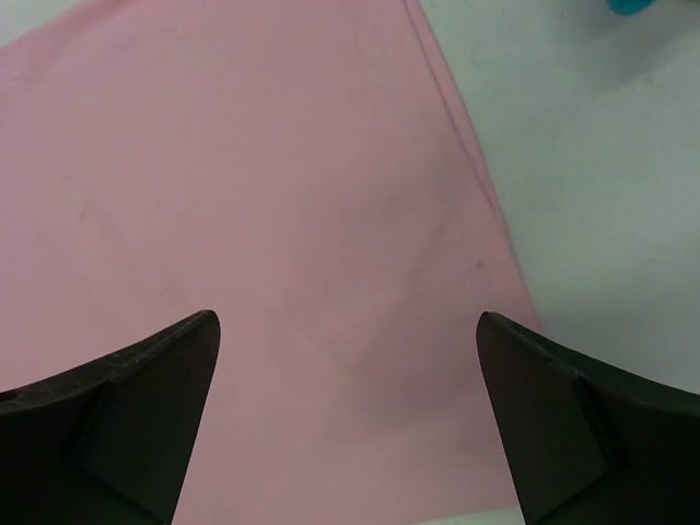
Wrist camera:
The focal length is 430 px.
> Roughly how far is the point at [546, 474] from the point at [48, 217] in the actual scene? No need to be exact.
They're about 388 mm apart.
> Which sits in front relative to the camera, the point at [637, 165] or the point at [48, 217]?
The point at [637, 165].
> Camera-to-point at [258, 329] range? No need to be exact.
Roughly 289 mm from the viewpoint.
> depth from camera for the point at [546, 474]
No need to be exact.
It's 95 mm away.
